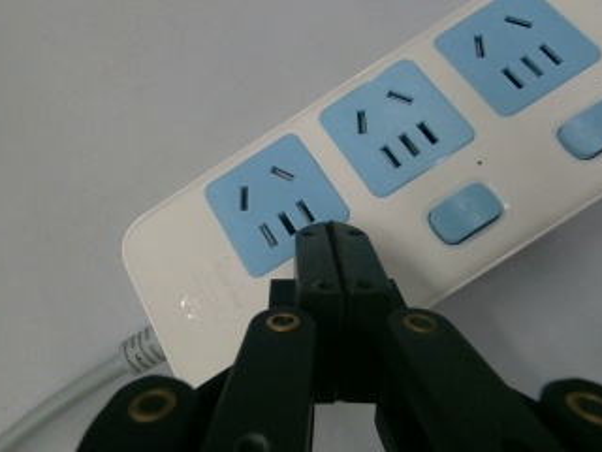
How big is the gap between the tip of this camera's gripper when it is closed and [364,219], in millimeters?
16

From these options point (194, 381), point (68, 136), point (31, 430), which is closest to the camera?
point (194, 381)

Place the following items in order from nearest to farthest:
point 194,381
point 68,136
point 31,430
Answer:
point 194,381
point 31,430
point 68,136

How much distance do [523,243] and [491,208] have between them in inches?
0.48

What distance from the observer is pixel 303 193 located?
0.394 ft

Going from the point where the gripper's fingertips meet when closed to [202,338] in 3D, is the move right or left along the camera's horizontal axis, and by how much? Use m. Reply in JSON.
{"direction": "left", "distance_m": 0.032}

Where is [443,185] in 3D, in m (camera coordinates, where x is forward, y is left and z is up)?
(0.114, -0.039, 0.011)

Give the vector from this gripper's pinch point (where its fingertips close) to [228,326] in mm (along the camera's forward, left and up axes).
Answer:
(1, 25, -22)

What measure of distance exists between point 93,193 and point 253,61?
0.087 metres

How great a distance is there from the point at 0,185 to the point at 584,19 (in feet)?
0.747

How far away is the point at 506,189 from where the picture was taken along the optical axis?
0.365 feet

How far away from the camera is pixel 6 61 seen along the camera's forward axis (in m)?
0.197

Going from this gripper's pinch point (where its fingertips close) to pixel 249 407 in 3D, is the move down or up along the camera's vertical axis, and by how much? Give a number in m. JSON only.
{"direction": "down", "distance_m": 0.017}

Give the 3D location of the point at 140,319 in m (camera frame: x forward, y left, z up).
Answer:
(0.149, 0.060, -0.035)

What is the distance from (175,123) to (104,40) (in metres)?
0.064

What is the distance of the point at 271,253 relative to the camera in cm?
11.7

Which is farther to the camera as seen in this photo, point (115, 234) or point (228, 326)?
point (115, 234)

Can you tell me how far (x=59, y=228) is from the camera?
16.6 cm

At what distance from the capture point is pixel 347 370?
7.7cm

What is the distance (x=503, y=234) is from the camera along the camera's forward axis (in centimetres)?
10.9

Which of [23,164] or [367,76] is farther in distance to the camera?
[23,164]

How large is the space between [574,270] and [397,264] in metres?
0.063

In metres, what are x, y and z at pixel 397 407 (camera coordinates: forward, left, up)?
(0.066, -0.016, -0.029)

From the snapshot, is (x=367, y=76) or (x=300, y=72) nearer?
(x=367, y=76)

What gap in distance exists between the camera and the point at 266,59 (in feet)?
0.558

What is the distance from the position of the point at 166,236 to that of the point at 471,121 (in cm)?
9.6

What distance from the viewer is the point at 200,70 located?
0.572 ft
